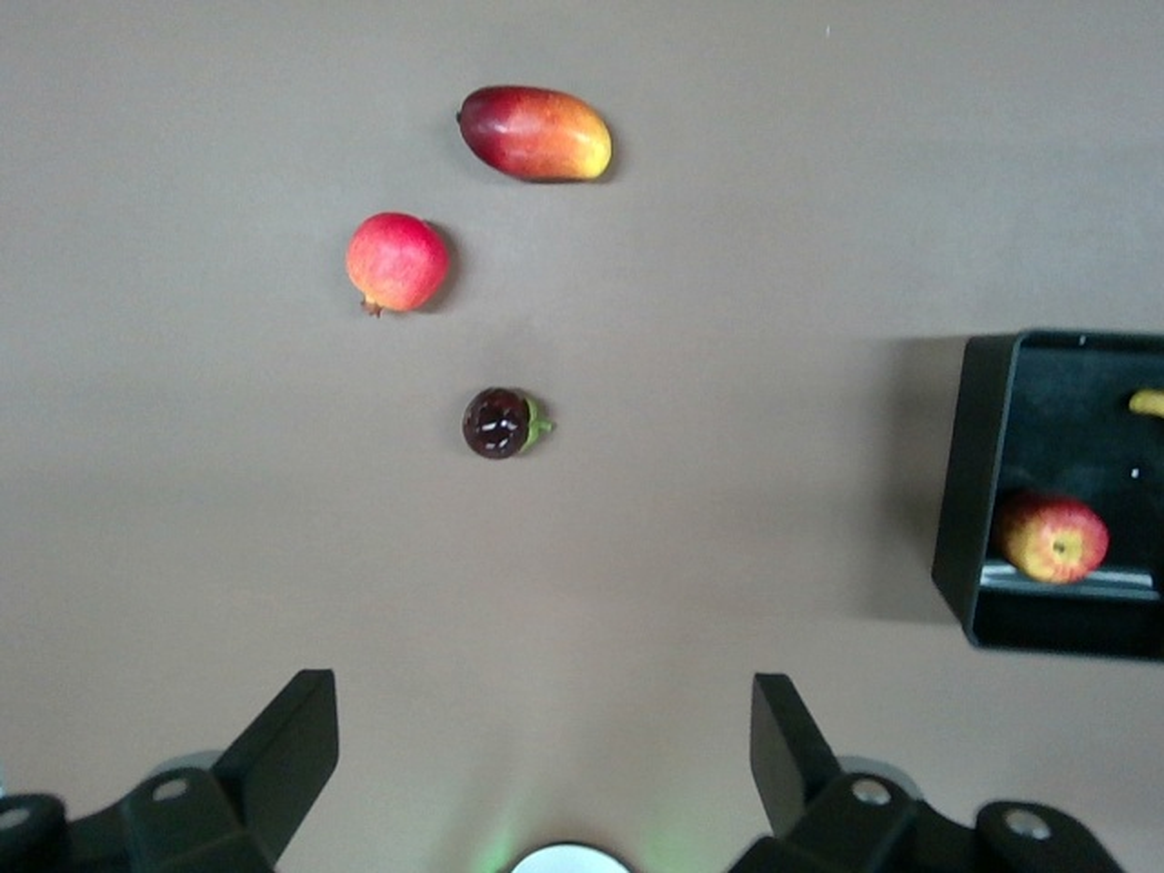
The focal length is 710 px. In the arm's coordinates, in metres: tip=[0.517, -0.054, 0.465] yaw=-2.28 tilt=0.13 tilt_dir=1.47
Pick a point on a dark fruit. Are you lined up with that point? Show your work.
Dark fruit: pixel (502, 422)
Where the gripper would land: (634, 426)
Offset right in the image ≈ -0.108 m
Offset up in the image ≈ 0.011 m
Image right, in the arm's axes = (cos(yaw), sin(yaw)) = (cos(-2.28), sin(-2.28)) = (-0.651, -0.759)
Image up, in the arm's axes = (-sin(yaw), cos(yaw)) = (0.759, -0.651)
Move = offset right × image right + offset up × image up = -0.108 × (-0.651, -0.759) + 0.011 × (0.759, -0.651) = (0.079, 0.075) m
New position = tip + move = (0.517, -0.054) + (0.079, 0.075) = (0.596, 0.021) m
Length of the move = √(0.079² + 0.075²) = 0.109 m
Lined up (within 0.02 m)? 0.109 ≥ 0.02, so no
